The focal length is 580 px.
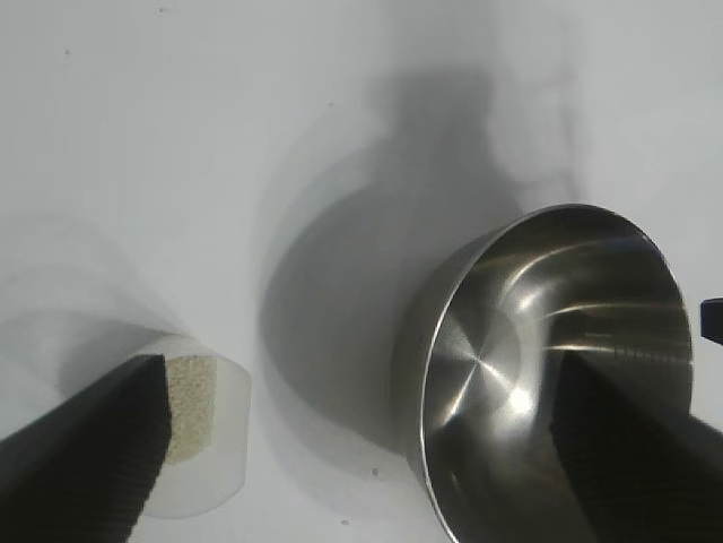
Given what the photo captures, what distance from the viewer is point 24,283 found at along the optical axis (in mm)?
294

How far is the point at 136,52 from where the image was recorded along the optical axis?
0.32 metres

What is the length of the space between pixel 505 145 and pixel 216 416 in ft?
0.91

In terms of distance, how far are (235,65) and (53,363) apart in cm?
19.1

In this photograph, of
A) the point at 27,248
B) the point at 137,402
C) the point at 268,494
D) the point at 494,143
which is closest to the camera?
the point at 137,402

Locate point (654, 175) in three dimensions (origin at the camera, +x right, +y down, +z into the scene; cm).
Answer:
(24.5, -7.0, 50.4)

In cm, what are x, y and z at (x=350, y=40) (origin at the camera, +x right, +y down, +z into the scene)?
(-1.2, -14.1, 38.0)

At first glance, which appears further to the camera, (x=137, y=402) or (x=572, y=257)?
(x=572, y=257)

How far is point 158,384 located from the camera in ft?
0.37

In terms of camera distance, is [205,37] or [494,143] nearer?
[205,37]

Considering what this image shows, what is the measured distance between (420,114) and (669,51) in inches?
10.56

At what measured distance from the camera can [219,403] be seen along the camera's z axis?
1.051 ft

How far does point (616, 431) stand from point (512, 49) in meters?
0.40

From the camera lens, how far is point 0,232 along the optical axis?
0.29m

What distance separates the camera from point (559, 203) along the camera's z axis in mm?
464

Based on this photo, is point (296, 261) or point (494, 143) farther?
point (494, 143)

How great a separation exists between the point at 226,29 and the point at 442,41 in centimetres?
15.4

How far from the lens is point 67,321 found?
11.91 inches

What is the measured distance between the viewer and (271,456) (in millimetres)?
351

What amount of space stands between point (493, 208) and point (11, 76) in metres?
0.30

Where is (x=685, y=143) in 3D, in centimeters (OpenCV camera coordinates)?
(28.1, -10.1, 52.3)

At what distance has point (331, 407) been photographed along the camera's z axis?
36.9 cm

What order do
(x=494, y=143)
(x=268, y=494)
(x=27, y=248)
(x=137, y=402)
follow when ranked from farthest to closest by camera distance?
(x=494, y=143)
(x=268, y=494)
(x=27, y=248)
(x=137, y=402)
